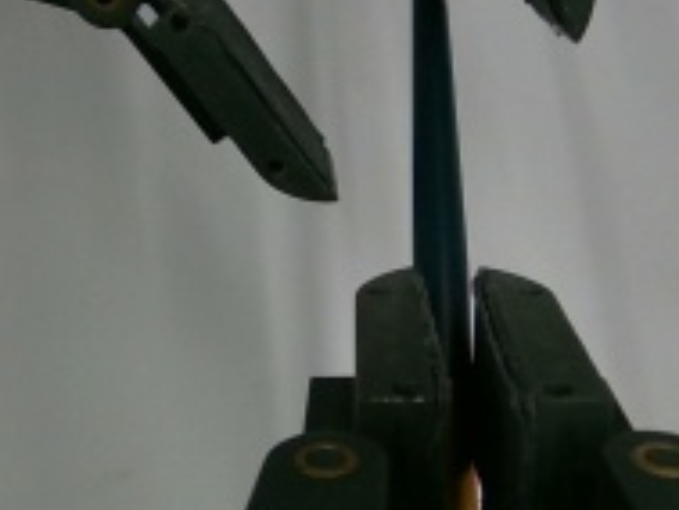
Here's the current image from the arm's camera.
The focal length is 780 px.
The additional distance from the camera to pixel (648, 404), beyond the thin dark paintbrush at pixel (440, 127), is 10.3 cm.
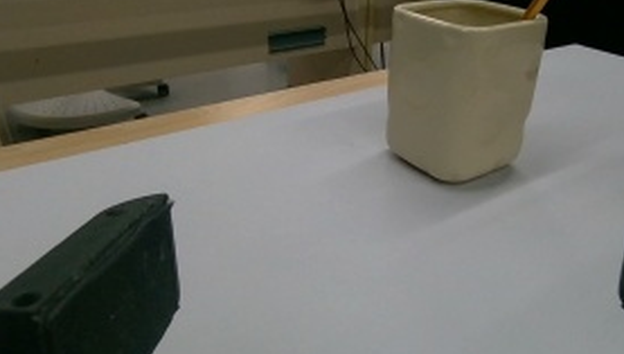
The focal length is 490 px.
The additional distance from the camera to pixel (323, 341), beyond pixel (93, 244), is 13.9 cm.
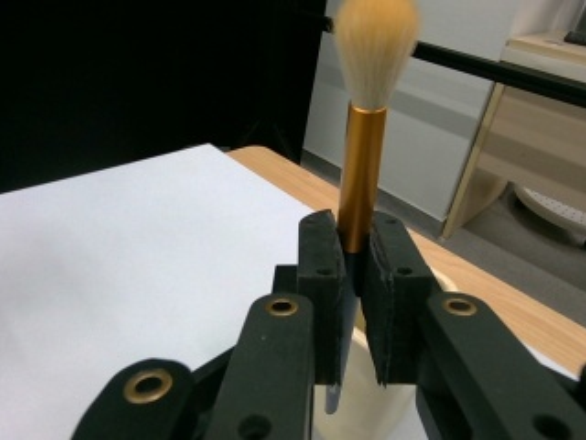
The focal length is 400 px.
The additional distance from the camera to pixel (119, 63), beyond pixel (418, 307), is 97.1 cm.
